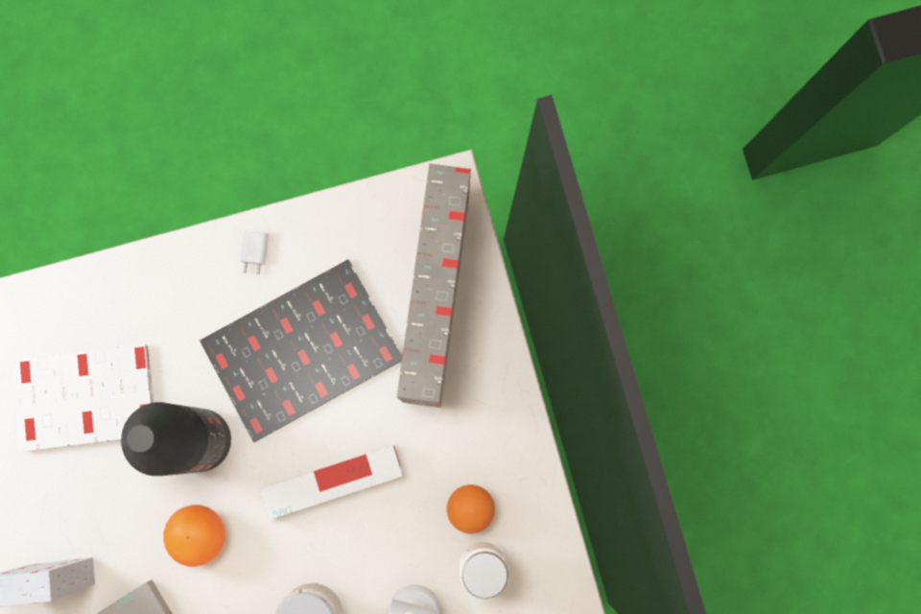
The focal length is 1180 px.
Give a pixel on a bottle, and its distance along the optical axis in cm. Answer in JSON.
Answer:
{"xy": [175, 439], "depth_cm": 136.7}

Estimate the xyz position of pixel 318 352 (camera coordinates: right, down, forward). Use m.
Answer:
(-0.197, 0.063, 1.634)

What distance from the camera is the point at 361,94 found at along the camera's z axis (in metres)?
2.64

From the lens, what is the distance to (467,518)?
1559 mm

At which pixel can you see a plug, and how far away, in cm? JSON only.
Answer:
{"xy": [254, 248], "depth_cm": 164.1}

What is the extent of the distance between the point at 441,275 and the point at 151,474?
422 millimetres

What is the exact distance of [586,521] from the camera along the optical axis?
8.155ft

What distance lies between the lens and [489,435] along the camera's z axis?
64.23 inches

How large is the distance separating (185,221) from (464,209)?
128.5cm

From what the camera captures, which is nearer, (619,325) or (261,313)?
(619,325)

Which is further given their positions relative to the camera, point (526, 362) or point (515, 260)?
point (515, 260)

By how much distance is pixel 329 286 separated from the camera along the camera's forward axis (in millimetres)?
1645

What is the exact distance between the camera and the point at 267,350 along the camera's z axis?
1.63 m

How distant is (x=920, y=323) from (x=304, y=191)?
1.39 meters

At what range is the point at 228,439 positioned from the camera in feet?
5.28

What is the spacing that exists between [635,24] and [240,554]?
5.229 feet

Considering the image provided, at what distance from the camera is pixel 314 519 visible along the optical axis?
1616 mm

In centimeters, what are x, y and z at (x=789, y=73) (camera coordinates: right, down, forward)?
(73.8, -52.5, 265.0)

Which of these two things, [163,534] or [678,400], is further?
[678,400]
